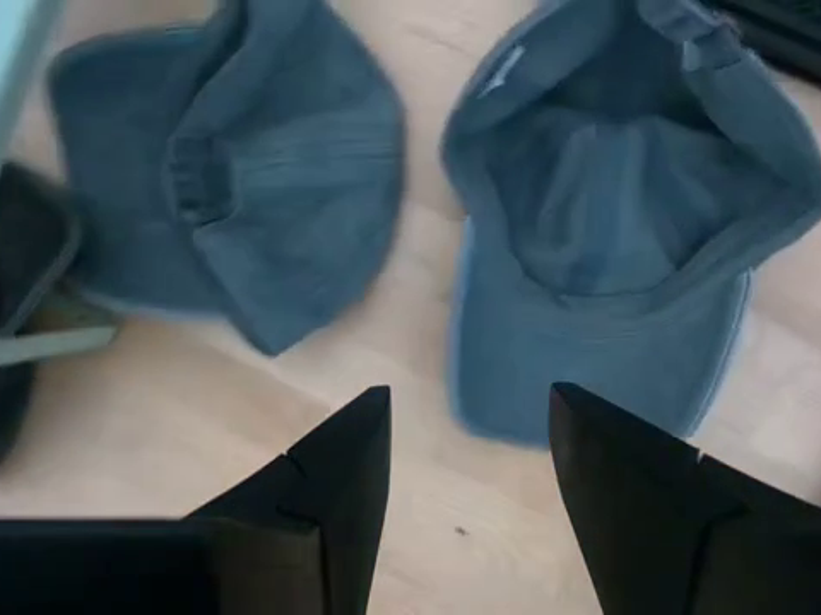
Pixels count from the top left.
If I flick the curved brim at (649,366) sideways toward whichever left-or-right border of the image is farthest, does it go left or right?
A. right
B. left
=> B. left
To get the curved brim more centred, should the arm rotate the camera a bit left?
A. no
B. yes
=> A. no
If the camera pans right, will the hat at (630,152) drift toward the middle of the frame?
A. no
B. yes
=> B. yes
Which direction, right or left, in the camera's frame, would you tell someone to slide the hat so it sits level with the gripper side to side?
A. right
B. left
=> B. left
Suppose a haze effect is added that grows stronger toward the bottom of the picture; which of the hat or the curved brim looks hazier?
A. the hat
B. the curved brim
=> B. the curved brim
